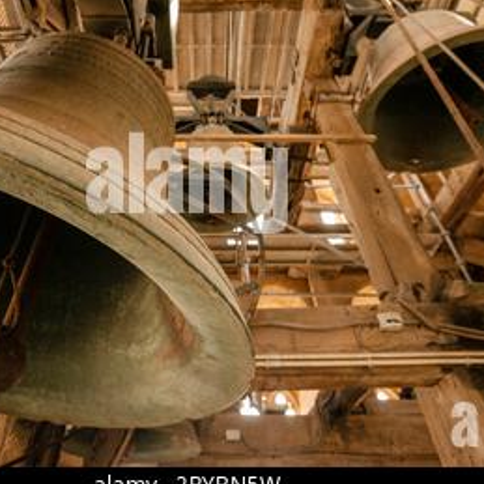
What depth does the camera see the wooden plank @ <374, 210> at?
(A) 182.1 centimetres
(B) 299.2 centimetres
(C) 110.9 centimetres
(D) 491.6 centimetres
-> B
